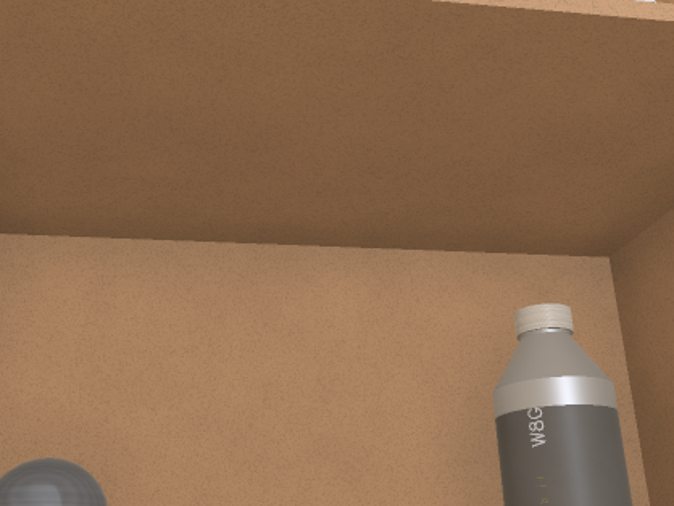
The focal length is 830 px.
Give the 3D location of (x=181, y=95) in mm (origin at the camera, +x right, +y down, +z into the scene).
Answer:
(-62, -62, 325)

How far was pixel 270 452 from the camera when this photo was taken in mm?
427

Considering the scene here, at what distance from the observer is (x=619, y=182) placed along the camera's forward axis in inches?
16.24

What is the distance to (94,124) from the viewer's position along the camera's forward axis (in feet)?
1.125

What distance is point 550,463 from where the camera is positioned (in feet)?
1.293

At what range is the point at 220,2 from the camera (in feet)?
0.900

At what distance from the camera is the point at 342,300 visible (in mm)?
465

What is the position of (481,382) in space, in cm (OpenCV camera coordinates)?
(8.0, 7.2, 46.2)

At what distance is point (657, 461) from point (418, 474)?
130mm

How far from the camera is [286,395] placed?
439mm

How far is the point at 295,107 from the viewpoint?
336 mm

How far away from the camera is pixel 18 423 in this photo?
409mm

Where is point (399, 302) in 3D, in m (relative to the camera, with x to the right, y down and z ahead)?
(0.035, 0.028, 0.471)
